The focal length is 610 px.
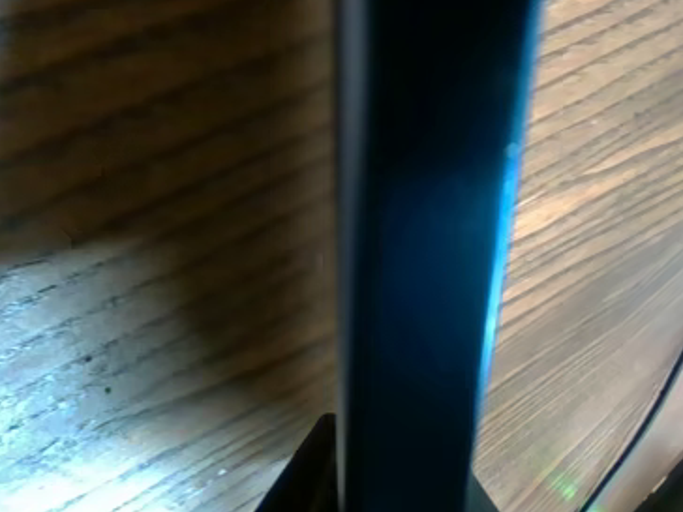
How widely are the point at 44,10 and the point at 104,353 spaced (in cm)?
5.4

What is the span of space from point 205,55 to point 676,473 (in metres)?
0.554

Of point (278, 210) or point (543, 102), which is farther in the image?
point (543, 102)

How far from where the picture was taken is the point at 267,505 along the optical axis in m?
0.068

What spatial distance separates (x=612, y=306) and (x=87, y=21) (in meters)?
0.218

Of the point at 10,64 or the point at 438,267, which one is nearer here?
the point at 438,267

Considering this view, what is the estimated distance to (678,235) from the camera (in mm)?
247

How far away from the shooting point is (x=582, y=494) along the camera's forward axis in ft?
1.128

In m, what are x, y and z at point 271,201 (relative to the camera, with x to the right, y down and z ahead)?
(-0.012, -0.010, 0.109)

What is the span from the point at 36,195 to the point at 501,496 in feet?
0.769

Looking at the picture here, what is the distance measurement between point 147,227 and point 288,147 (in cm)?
2.7

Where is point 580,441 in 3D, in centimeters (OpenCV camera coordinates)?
(11.8, 9.1, 29.5)

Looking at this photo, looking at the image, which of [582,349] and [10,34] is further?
[582,349]

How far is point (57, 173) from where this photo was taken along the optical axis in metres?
0.085

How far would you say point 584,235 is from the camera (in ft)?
0.626

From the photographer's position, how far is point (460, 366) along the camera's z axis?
2.01 inches

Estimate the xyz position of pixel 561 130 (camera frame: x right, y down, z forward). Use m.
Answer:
(0.058, -0.033, 0.154)

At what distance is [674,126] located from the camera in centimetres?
19.5

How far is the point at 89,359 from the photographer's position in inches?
4.03

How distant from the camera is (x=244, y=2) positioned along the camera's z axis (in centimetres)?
8.8

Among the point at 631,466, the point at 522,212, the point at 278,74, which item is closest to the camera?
the point at 278,74

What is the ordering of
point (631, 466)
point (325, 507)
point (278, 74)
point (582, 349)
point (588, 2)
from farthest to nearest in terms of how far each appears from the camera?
point (631, 466) → point (582, 349) → point (588, 2) → point (278, 74) → point (325, 507)
